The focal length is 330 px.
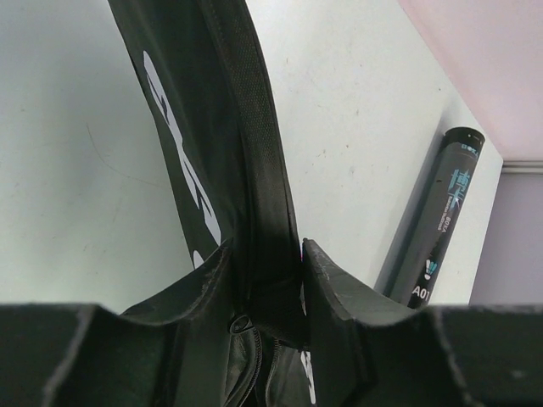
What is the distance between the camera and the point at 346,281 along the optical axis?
0.10m

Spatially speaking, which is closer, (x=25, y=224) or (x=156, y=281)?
(x=25, y=224)

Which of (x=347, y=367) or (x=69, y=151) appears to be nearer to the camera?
(x=347, y=367)

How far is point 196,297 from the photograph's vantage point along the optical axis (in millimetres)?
83

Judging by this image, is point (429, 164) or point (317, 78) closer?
point (317, 78)

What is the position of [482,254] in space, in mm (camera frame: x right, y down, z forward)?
(542, 127, 856)

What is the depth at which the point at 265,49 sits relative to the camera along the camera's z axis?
1.169 feet

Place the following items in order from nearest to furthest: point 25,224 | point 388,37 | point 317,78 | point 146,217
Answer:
point 25,224
point 146,217
point 317,78
point 388,37

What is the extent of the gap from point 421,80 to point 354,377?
59.9 centimetres

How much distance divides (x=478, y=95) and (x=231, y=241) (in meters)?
0.71

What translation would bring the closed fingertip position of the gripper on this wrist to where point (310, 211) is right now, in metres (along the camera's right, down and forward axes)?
(0.049, -0.011, 0.277)

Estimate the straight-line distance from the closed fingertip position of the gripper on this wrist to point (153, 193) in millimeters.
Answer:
180

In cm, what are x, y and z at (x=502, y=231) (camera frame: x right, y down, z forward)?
(58.6, 6.6, 84.2)

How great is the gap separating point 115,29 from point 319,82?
9.31 inches

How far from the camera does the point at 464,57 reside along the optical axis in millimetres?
572

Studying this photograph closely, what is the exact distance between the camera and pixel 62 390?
0.106 ft

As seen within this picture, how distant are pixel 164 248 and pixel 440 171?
48.2cm

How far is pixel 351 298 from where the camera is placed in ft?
0.27

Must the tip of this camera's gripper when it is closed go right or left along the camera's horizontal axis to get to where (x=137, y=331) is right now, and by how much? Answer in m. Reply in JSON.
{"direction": "left", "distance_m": 0.016}

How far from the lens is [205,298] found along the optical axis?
0.273 ft

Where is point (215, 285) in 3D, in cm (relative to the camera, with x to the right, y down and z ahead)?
(-1.7, 2.2, 9.3)

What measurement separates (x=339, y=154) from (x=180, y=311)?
0.40 metres

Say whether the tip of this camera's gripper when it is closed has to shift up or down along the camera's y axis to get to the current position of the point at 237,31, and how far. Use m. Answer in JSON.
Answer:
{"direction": "up", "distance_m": 0.076}

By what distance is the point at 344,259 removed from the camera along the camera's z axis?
479 mm

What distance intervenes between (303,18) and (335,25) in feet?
0.19

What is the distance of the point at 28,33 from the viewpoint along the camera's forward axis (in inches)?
8.97

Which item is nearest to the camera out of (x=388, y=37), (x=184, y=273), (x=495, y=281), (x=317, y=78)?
(x=184, y=273)
